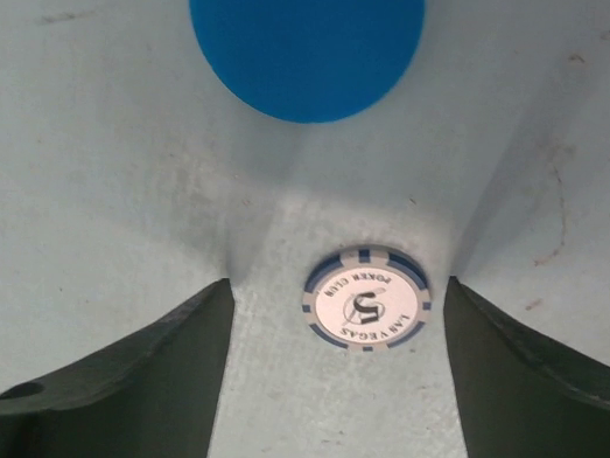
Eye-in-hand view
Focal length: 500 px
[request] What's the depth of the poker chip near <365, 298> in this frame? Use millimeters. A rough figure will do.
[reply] The camera is 152 millimeters from the poker chip near <365, 298>.
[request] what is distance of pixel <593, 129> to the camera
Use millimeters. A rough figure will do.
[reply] Looks like 120 millimeters.
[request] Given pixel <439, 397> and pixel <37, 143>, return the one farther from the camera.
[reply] Pixel <439, 397>, by depth.
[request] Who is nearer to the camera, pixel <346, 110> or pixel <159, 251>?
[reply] It's pixel <346, 110>.
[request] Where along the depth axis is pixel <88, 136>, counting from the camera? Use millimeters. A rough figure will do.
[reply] Roughly 134 millimeters.
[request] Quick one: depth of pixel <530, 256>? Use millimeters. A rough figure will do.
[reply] I'd say 143 millimeters.
